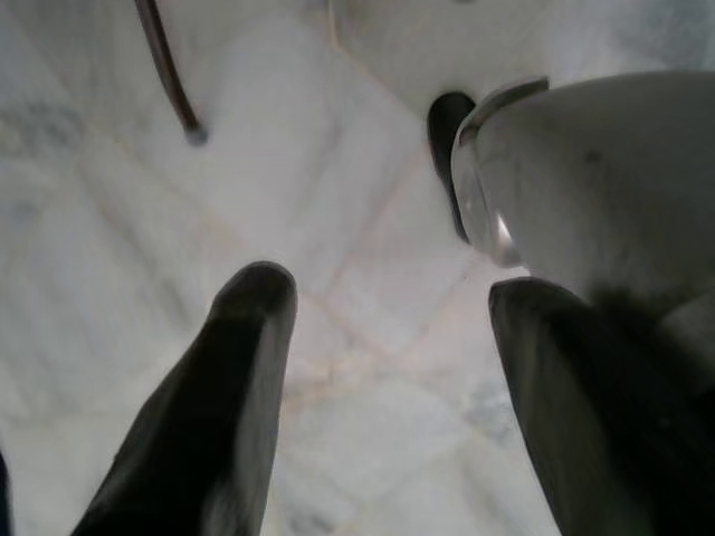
> What's the distance to the surface at 487,402 from the camera position in cm?
66.3 centimetres
> Now find how far the surface at 47,350 is from the surface at 10,312. (Unit: cm)
8.2 centimetres
> Figure out whether the surface at 423,488 or the surface at 244,352 is nearer the camera.
the surface at 244,352
> At what distance from the camera does the surface at 436,431 appear in cm?
68.3 centimetres
> Given the surface at 10,312 and the surface at 390,93, return the one farther from the camera.
the surface at 10,312
> i need the depth for the surface at 47,350
(Unit: cm)
75.2 centimetres
> Could you tell me how far apart the surface at 390,93 and the surface at 436,431 really are in cm?
48.1 centimetres
> how far is the surface at 487,402 from the surface at 423,488 in real life
(Unit: cm)
17.8 centimetres
